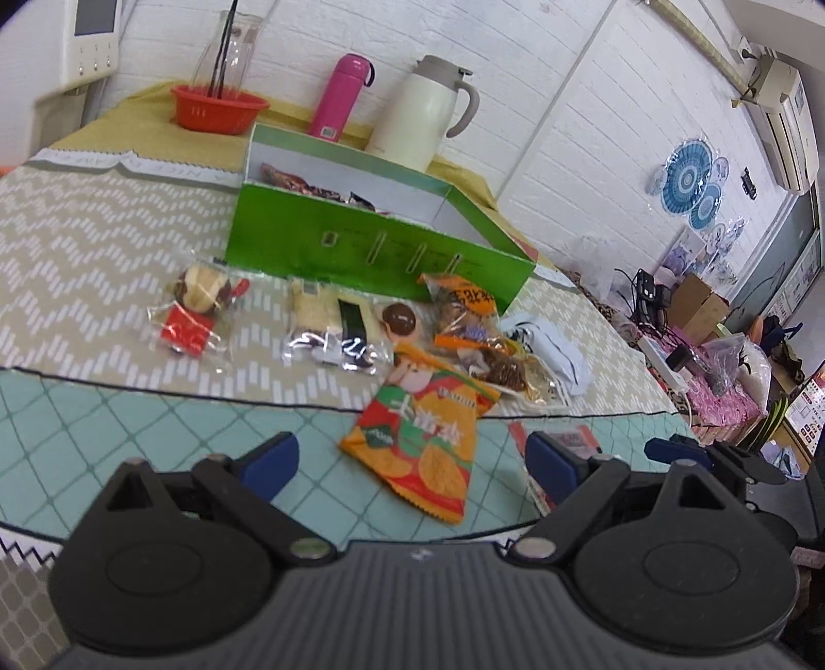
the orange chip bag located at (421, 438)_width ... 6.6 cm.
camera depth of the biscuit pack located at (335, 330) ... 23.4 cm.
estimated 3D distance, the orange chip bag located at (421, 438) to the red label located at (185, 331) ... 14.2 cm.
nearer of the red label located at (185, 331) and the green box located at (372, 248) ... The red label.
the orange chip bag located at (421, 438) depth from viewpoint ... 20.3 cm.
